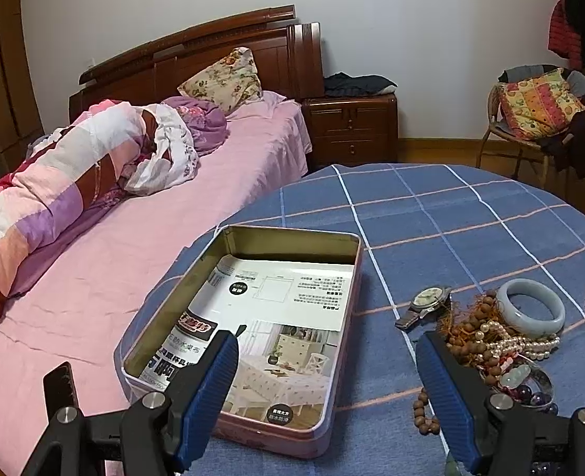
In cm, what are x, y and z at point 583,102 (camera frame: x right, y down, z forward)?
(129.1, -64.9, 91.5)

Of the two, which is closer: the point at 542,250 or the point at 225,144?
the point at 542,250

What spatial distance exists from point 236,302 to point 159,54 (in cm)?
220.9

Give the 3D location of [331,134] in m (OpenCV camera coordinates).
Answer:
(0.212, -0.597, 1.782)

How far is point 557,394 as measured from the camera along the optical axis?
0.539ft

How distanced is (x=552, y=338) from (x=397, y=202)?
0.885 feet

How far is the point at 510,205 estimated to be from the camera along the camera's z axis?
373mm

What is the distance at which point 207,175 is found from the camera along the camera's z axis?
1.05m

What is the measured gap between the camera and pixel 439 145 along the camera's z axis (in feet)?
6.80

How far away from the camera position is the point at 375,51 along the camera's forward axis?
5.912 feet

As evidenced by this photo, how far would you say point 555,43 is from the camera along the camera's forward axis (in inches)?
46.61

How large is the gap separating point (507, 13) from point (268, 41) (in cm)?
162.8

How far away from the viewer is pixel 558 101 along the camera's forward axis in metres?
1.00

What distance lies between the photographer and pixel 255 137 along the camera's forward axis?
1321mm

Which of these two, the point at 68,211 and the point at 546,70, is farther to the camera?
the point at 546,70

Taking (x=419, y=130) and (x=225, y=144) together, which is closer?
(x=225, y=144)

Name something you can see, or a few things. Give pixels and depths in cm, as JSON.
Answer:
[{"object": "tin", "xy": [244, 330], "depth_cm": 27.7}]

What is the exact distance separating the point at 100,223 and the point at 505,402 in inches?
41.49
